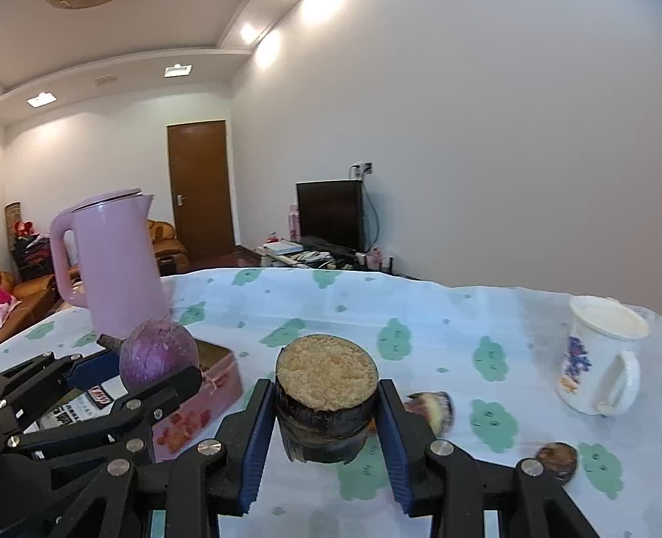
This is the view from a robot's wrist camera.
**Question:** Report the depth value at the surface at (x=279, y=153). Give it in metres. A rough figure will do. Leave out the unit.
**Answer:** 2.9

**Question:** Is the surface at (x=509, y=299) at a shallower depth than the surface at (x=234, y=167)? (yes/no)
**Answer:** yes

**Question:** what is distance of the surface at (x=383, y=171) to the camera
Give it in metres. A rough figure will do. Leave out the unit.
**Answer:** 1.8

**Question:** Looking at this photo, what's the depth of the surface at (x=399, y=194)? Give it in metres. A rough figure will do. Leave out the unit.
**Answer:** 1.7

